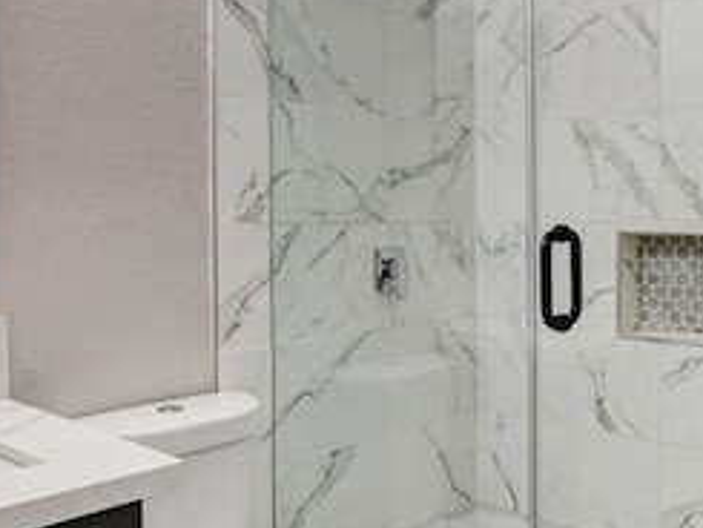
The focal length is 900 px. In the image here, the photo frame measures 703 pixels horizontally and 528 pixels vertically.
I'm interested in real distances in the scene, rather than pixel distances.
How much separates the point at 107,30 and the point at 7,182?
14.9 inches

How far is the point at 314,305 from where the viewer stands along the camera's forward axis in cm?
218

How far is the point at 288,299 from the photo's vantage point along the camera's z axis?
2.15 meters

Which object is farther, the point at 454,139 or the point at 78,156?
the point at 454,139

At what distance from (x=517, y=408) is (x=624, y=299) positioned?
1.35ft

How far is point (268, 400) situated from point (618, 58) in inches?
47.2

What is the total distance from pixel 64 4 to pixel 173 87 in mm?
289

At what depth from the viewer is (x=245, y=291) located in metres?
2.06

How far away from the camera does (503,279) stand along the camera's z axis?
2.45 m

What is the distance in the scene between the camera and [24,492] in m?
1.13

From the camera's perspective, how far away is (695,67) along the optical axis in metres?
2.11

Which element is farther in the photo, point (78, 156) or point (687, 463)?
point (687, 463)

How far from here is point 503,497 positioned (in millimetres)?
2445

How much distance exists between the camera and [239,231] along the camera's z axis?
6.68 feet

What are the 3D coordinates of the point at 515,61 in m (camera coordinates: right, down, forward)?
(0.43, -0.54, 2.35)

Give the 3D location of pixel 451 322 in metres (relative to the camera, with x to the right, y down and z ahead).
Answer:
(0.27, 0.15, 2.42)

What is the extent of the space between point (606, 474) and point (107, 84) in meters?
1.54

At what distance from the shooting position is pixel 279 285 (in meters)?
2.13

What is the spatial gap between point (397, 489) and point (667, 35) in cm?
130

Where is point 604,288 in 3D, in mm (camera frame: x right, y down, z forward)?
(635, 58, 2274)
